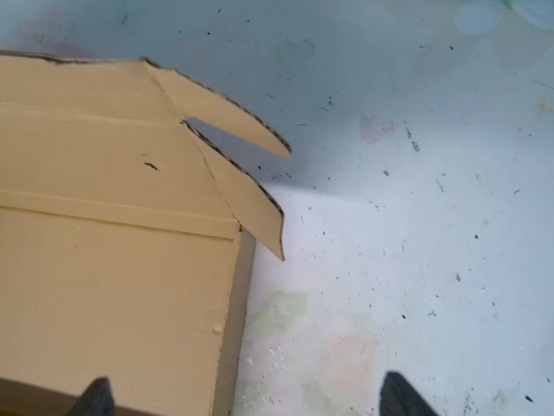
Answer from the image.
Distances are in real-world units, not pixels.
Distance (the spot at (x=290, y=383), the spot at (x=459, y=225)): 17.5 cm
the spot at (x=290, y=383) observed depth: 32.7 cm
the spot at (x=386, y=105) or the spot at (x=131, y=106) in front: the spot at (x=131, y=106)
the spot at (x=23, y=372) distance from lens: 35.2 cm
